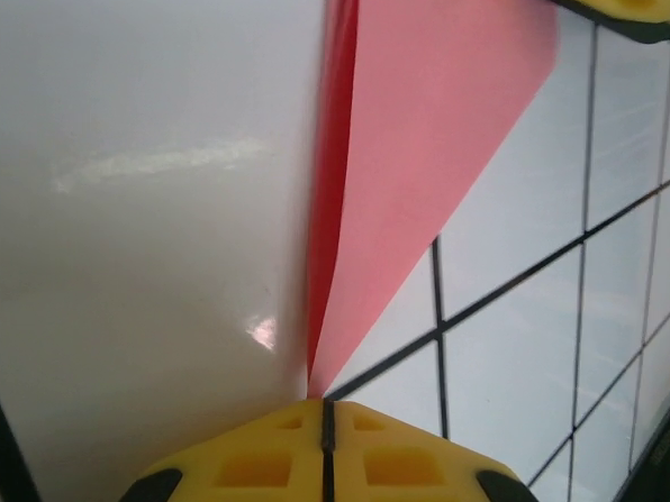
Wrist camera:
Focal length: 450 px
Q1. Let me know whether the point at [481, 10] is farther from the camera than 200 mm.
A1. No.

Q2. Depth estimate for the point at [447, 309], please. Use millimetres.
A2. About 129 mm.

Q3. Quick check: how far is the point at [447, 309] from the point at [481, 10]? Use millimetres.
A3. About 81 mm.

Q4. I'm trying to figure out if the point at [426, 222] or the point at [218, 21] is closer to the camera. Which?
A4. The point at [218, 21].

Q5. distance camera the point at [72, 403]
Use millimetres.
A5. About 66 mm.

Q6. Could you estimate how far the point at [281, 455] is from the camera? Use millimetres.
A6. About 70 mm.

